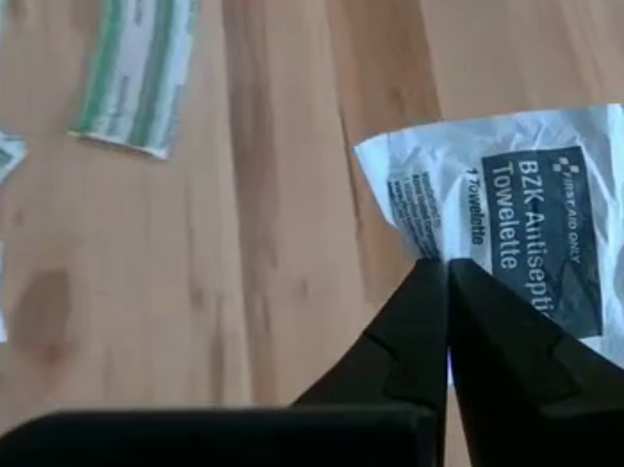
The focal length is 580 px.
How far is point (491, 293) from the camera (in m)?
0.088
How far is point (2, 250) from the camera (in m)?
0.196
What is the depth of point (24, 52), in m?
0.218
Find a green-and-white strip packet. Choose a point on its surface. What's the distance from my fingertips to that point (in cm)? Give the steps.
Where the fingertips would meet: pixel (448, 282), depth: about 10.9 cm
Green-and-white strip packet: pixel (139, 65), depth: about 22.7 cm
Forward = object depth - fingertip depth = 22.7 - 10.9 = 11.8 cm
Right of the fingertips: about -11.0 cm
Down from the fingertips: about -6.5 cm
Distance = sqrt(forward^2 + right^2 + down^2) = sqrt(11.8^2 + (-11.0)^2 + (-6.5)^2) = 17.4 cm
